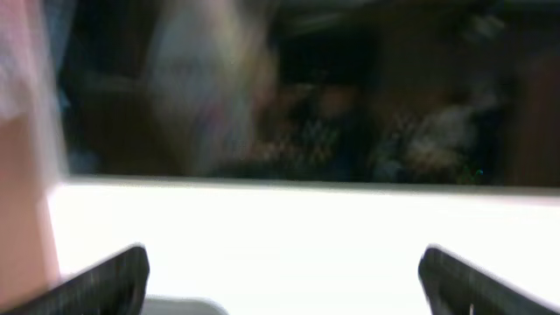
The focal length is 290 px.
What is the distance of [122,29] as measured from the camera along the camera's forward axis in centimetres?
37.2

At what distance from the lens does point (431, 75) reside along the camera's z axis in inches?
14.25

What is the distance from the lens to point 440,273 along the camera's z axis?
3.10 inches

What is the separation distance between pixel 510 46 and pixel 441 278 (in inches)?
15.86

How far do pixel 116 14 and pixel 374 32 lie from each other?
33.6 cm

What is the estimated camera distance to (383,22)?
35.6 centimetres

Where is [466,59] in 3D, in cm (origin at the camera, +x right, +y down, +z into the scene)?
(23.5, -12.5, 35.6)

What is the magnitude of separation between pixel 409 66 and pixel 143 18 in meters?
0.352

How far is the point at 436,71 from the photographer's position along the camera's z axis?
1.183 feet

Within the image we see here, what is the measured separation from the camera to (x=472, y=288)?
67mm

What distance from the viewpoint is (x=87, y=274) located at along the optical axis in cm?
7.0

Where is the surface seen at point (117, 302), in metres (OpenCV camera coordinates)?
(-0.048, 0.042, 0.082)

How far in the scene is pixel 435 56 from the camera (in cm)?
35.8

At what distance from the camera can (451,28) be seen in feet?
1.152

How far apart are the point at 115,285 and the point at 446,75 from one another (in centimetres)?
40.7

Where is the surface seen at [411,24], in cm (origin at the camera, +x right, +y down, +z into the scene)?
(16.3, -16.8, 35.4)
